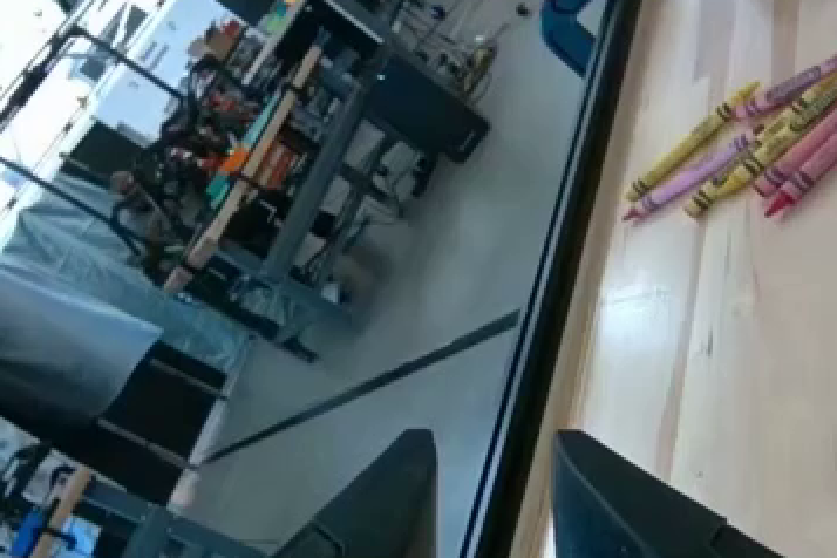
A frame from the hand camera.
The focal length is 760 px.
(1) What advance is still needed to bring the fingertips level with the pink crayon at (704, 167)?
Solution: Along the tool axis, the pink crayon at (704, 167) sits beyond the tool tip by 31.5 centimeters.
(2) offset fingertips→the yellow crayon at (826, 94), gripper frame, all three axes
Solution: The fingertips will meet the yellow crayon at (826, 94) after a gripper-frame move of 17.0 centimeters to the right, 4.2 centimeters up and 26.7 centimeters forward.
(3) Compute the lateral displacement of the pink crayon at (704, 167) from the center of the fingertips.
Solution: In the left-right direction, the pink crayon at (704, 167) is displaced from the claw by 13.4 centimeters to the right.
